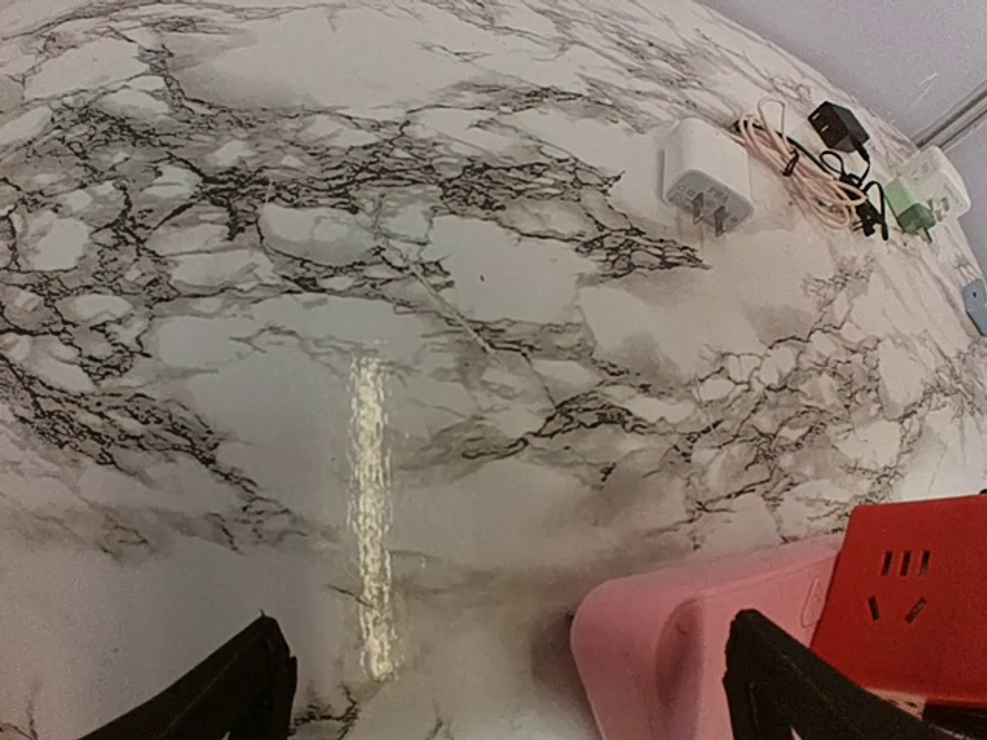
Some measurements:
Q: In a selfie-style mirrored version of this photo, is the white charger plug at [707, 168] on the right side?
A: no
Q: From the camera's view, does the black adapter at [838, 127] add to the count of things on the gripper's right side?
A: yes
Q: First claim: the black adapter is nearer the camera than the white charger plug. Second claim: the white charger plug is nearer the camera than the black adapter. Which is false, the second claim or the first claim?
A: the first claim
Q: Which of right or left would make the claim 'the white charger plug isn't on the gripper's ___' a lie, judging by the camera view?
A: right
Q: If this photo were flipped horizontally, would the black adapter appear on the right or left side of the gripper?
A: left
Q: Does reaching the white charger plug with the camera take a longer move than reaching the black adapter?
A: no
